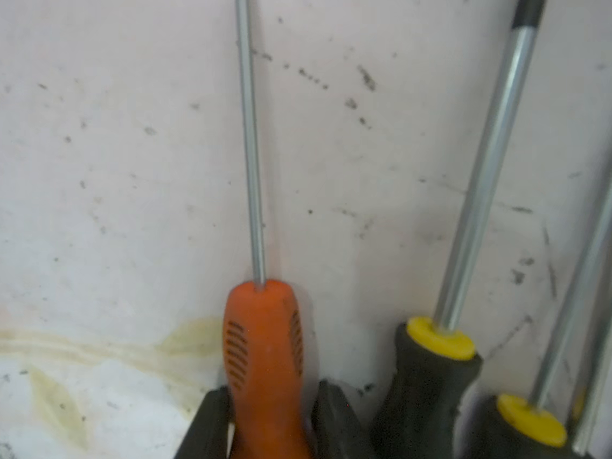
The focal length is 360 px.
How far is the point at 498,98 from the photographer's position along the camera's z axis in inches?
3.20

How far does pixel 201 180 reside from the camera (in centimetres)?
8.2

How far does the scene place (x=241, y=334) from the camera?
0.265 feet

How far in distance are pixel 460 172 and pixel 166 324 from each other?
0.259 feet

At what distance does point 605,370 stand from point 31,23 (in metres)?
0.156

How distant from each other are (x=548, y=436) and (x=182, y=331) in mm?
90

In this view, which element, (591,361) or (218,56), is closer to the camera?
(218,56)

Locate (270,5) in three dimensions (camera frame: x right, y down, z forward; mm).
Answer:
(-8, -44, 74)

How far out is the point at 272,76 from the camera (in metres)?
0.077

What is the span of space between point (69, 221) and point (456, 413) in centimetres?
9.9

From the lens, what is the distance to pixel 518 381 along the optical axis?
4.02 inches

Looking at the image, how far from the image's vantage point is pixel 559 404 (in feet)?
0.343

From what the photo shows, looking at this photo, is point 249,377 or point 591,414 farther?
point 591,414

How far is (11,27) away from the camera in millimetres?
70

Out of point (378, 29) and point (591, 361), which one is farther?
point (591, 361)

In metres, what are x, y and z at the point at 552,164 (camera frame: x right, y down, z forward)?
(0.055, -0.014, 0.088)

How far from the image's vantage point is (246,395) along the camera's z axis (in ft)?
0.267

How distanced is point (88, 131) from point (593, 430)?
146 mm

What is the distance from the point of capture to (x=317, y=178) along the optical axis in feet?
0.276

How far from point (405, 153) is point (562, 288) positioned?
5.0 centimetres

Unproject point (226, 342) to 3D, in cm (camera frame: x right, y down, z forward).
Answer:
(-1.9, 2.4, 8.4)
